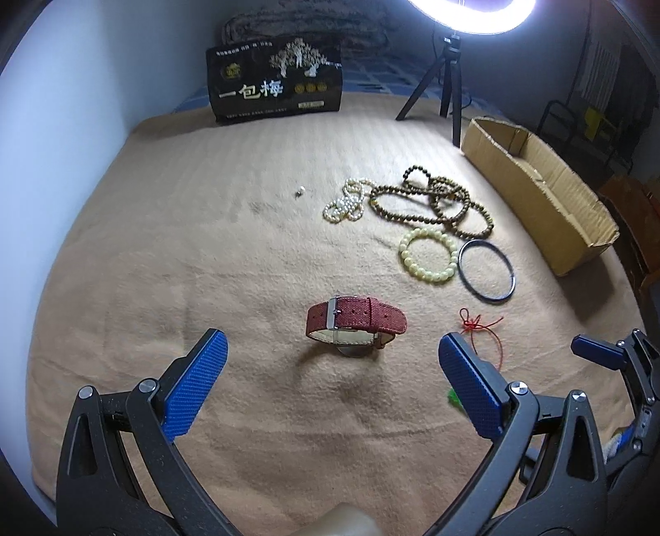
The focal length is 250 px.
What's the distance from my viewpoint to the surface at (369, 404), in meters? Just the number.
0.155
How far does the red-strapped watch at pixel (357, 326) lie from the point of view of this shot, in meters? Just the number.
0.138
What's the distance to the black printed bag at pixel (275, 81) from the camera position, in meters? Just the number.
0.350
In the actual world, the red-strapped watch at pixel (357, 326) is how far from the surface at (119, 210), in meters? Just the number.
0.352
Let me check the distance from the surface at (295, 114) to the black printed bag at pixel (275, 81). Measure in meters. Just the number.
0.076
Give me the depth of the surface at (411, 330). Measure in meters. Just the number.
0.186
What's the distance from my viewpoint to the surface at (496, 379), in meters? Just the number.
0.068
